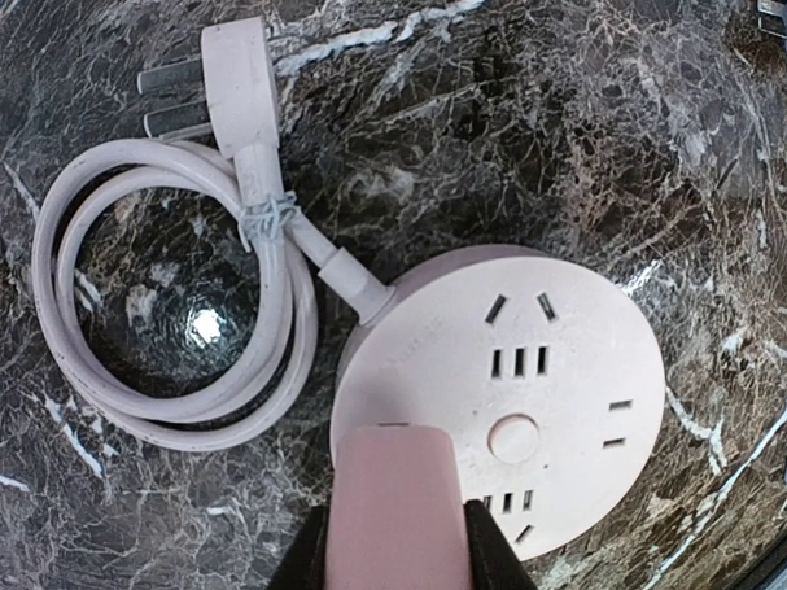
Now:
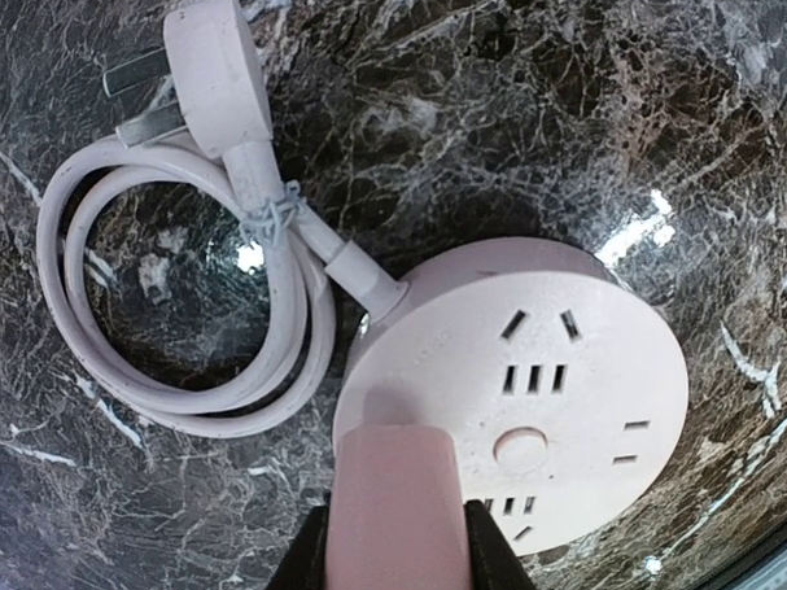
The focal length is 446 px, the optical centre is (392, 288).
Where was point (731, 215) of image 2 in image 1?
[672, 283]
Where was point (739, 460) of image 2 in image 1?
[688, 517]
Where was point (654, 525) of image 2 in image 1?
[606, 583]
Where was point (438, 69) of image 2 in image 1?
[419, 144]
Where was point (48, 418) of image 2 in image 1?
[8, 438]
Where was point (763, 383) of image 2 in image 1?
[707, 440]
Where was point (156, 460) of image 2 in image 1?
[114, 493]
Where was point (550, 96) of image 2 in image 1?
[513, 174]
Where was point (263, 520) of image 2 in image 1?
[217, 564]
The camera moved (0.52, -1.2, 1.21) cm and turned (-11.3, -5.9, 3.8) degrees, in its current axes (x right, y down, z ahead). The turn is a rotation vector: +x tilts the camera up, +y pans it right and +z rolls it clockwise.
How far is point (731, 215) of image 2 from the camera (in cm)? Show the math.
Same point in image 1: (672, 283)
Lens distortion: too large to triangulate
Depth: about 11.2 cm
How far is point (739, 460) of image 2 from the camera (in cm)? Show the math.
Same point in image 1: (688, 517)
Lens distortion: too large to triangulate
Depth: about 15.1 cm
